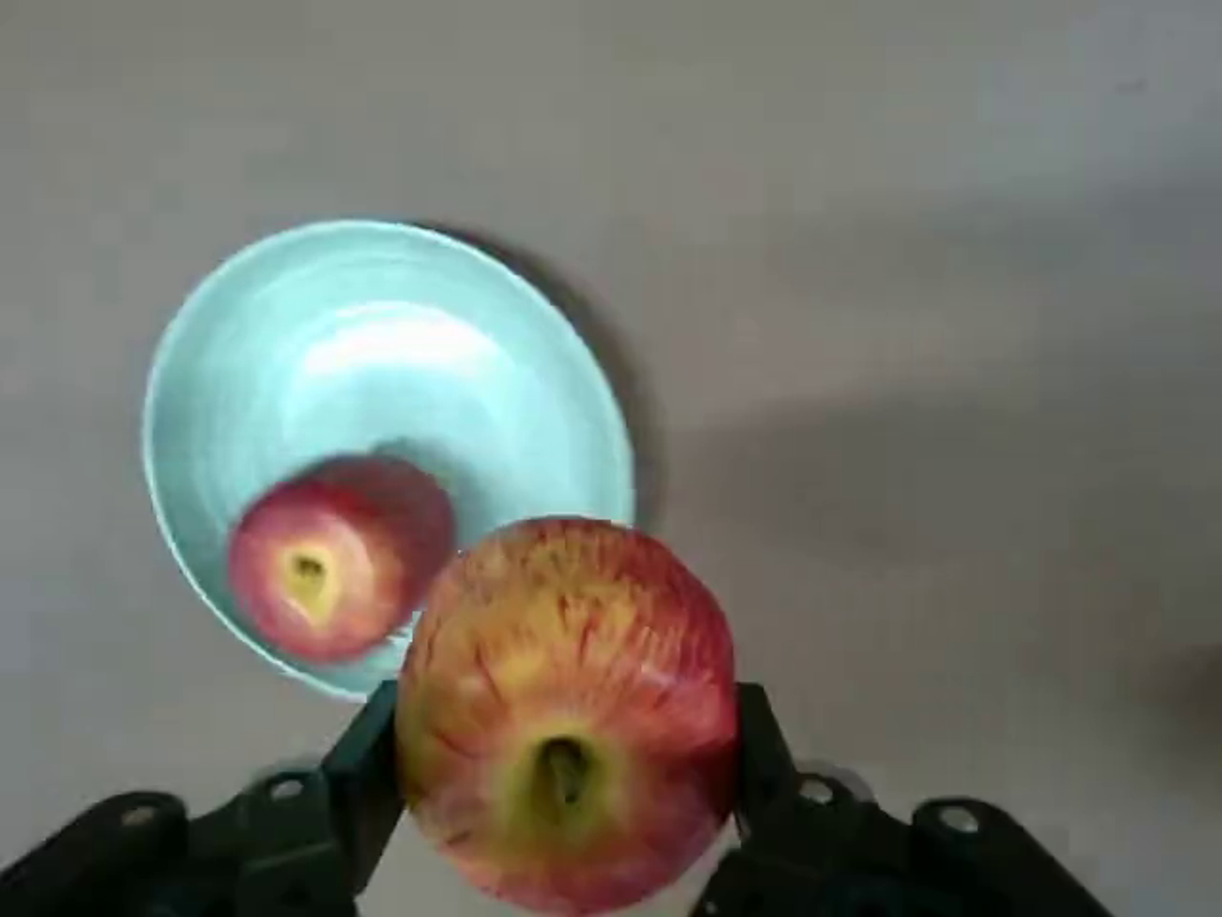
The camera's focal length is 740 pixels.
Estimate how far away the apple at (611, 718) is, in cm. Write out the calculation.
Real size ≈ 5.8 cm
Opposite edges: (398, 718), (736, 718)
Size in the image = 736 - 398 = 338 px
Distance from the camera = focal length × real size / size in the image = 740 × 5.8 / 338 = 12.7 cm
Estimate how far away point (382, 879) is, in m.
0.38
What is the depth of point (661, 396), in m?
0.30
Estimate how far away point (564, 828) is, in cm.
12.3
